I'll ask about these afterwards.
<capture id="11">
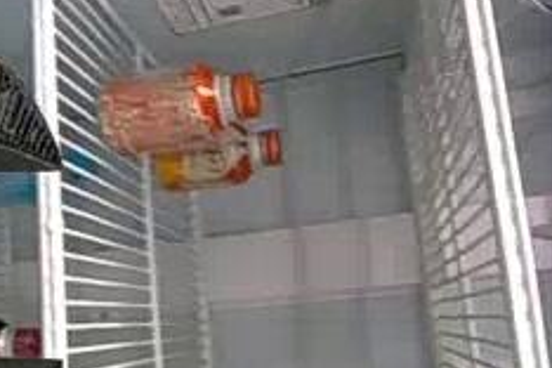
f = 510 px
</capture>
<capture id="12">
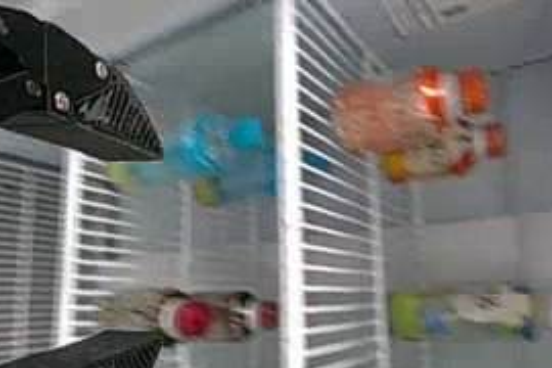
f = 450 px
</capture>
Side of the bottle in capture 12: right.
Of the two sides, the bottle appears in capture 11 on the left.
